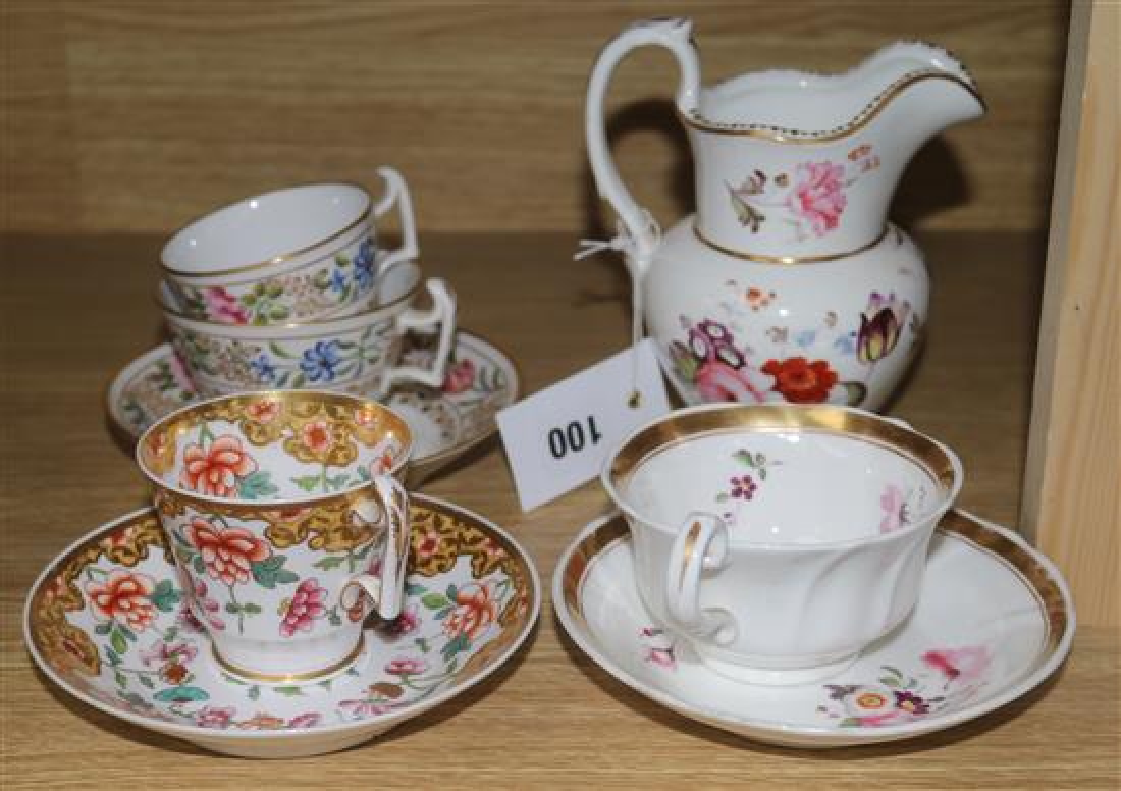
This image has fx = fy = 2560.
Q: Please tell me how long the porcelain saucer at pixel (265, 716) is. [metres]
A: around 0.140 m
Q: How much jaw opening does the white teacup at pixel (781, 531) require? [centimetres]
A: around 8.4 cm
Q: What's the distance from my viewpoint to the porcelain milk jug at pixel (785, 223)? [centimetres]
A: around 79.3 cm
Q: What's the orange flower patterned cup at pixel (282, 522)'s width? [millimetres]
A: around 78 mm
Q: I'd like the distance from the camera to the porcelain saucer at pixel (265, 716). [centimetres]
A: around 69.9 cm
